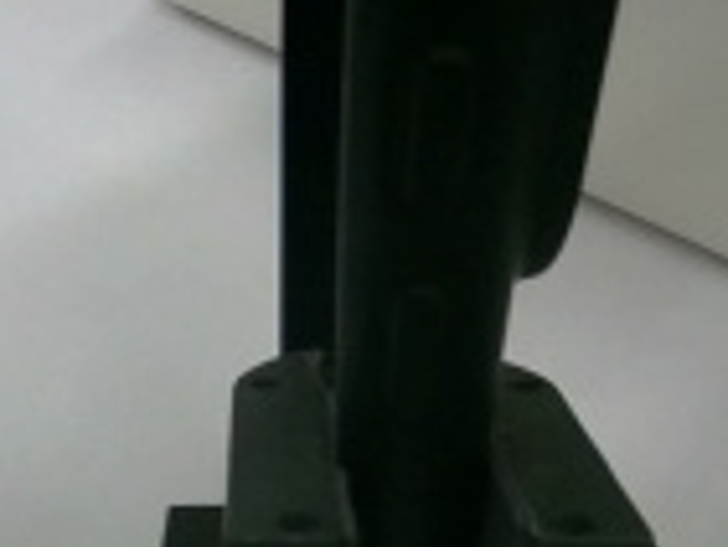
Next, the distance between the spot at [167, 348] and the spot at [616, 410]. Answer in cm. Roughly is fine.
11 centimetres
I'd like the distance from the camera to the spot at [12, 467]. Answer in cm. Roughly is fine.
23 centimetres
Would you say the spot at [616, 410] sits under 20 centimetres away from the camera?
no
